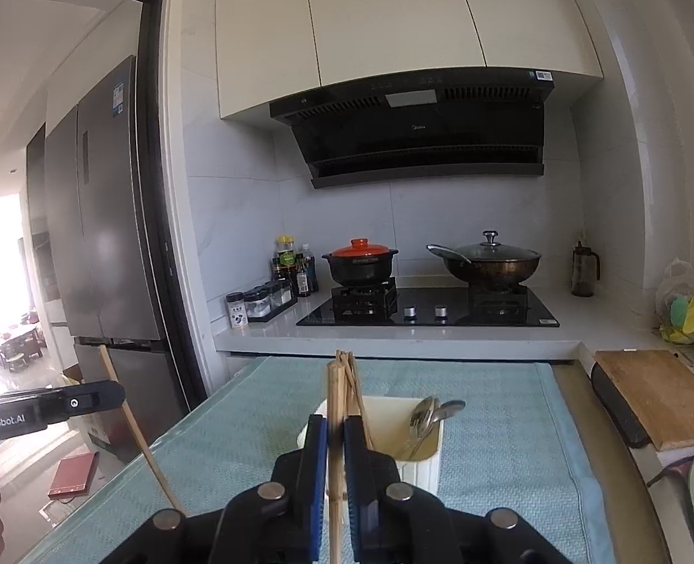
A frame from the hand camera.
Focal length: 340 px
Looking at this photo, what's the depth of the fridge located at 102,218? 0.984 metres
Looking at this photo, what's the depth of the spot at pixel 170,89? 0.793 metres
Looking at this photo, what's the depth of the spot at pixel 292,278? 1.344 metres
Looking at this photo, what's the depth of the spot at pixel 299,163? 1.387 metres
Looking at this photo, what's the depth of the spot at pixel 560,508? 0.298 metres
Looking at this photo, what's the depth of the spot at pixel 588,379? 0.593 metres
